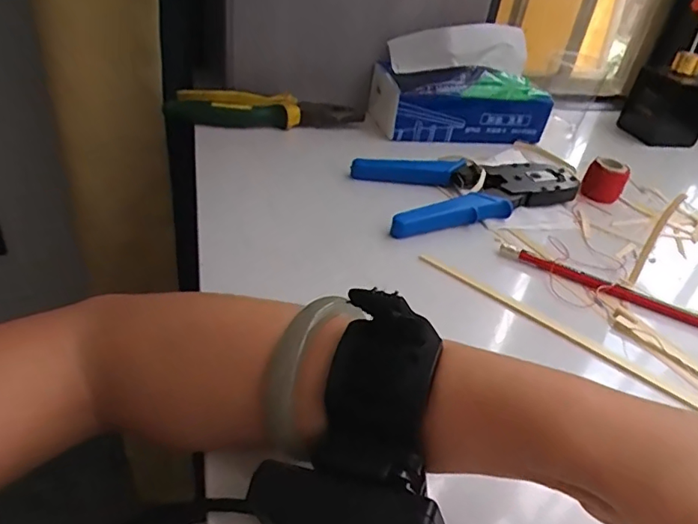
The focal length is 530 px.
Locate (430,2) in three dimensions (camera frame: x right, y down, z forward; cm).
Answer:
(8.6, -27.5, 56.1)

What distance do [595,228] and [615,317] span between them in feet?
0.396

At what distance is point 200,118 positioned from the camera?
498 mm

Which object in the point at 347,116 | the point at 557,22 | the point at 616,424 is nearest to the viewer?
the point at 616,424

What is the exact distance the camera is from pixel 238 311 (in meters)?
0.211

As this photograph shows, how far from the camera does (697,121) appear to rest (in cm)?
63.0

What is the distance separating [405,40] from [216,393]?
454 mm

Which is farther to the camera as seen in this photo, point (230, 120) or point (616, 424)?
point (230, 120)

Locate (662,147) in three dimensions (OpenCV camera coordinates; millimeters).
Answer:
(379, -139, 641)

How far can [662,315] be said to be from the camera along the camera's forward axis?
0.359m

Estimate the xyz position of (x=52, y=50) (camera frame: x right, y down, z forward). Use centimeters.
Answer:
(-29.2, -20.8, 52.0)

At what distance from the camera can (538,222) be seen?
44.0cm

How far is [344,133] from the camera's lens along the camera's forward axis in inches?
20.91

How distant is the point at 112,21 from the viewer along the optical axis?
1.400 ft

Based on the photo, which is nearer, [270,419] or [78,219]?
[270,419]

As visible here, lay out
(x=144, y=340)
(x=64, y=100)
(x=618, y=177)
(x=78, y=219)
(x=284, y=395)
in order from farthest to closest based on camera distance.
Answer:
1. (x=78, y=219)
2. (x=64, y=100)
3. (x=618, y=177)
4. (x=144, y=340)
5. (x=284, y=395)

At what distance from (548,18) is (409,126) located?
390 mm

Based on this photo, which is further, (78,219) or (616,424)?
(78,219)

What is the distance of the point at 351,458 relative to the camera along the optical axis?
0.187 metres

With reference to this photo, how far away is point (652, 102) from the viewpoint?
62.6 cm

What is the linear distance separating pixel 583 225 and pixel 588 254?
0.154ft

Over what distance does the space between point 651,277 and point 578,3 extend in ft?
1.794

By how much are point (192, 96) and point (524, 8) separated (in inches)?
19.78
